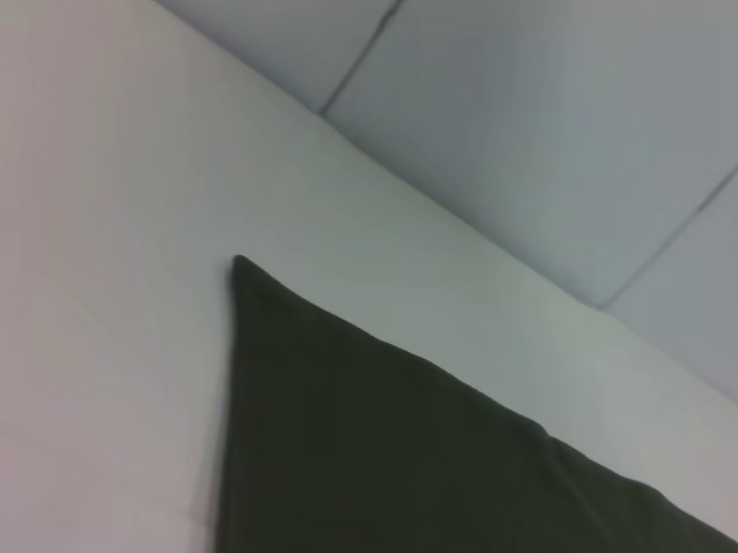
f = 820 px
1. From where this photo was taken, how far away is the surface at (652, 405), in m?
0.779 m
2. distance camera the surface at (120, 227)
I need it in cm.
42.5 cm
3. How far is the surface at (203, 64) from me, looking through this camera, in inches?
28.8 in
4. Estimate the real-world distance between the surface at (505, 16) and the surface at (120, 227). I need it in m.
0.506 m
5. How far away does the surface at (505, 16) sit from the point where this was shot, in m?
0.796 m
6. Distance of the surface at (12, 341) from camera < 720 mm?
Yes
